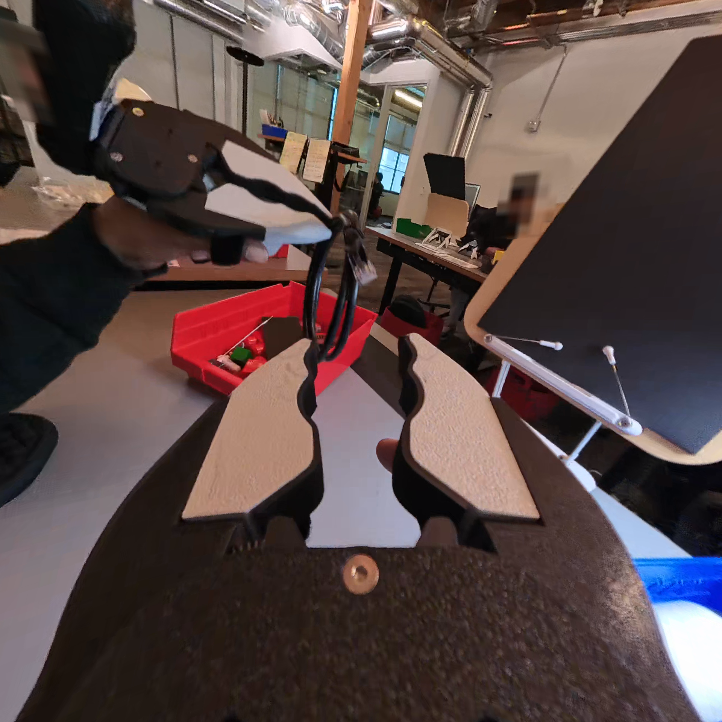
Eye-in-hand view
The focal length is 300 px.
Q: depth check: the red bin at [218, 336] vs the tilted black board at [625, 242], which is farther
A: red bin
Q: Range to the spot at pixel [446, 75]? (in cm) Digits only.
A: 429
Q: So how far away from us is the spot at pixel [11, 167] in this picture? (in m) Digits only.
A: 2.24
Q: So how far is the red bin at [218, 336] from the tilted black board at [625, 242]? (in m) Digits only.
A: 0.60
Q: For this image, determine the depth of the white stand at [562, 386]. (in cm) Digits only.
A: 38
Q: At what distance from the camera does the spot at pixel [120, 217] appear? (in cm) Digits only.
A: 22
